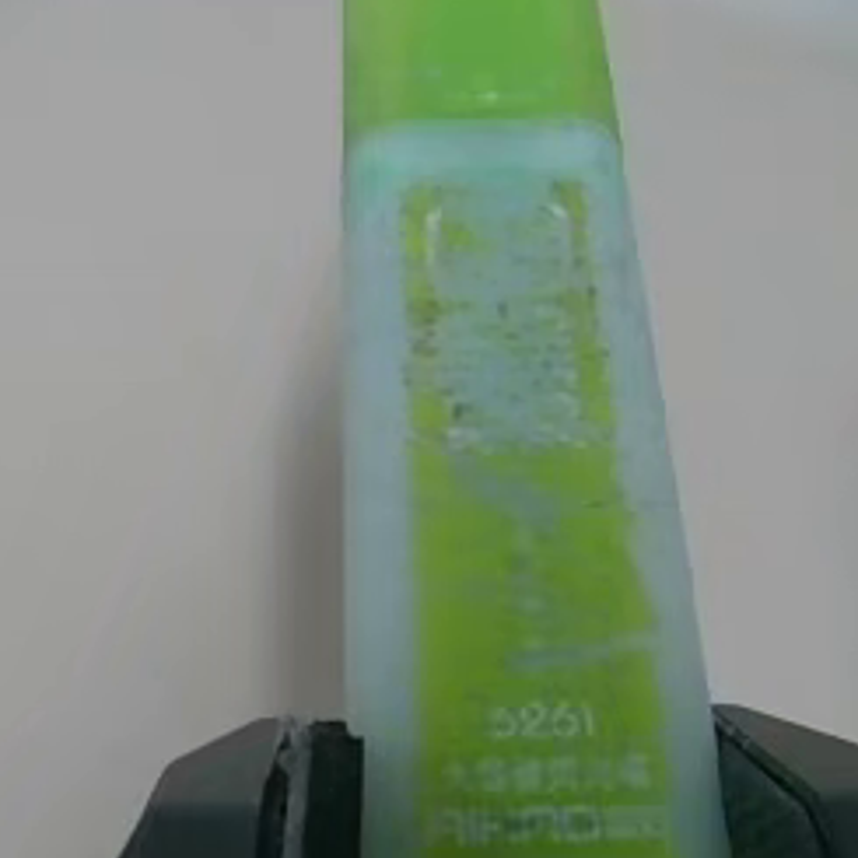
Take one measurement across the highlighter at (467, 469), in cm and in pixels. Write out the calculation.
Real size ≈ 2.4 cm
Opposite edges: (343, 478), (671, 456)
Size in pixels = √((671 - 343)² + (478 - 456)²) = 329 px
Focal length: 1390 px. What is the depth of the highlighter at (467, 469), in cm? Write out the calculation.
Depth = focal length · real size / size in pixels = 1390 · 2.4 / 329 = 10.1 cm
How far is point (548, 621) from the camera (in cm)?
9.2
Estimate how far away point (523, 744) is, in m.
0.087
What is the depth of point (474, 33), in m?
0.121
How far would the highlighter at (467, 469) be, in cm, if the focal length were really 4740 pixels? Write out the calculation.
Depth = focal length · real size / size in pixels = 4740 · 2.4 / 329 = 34.6 cm
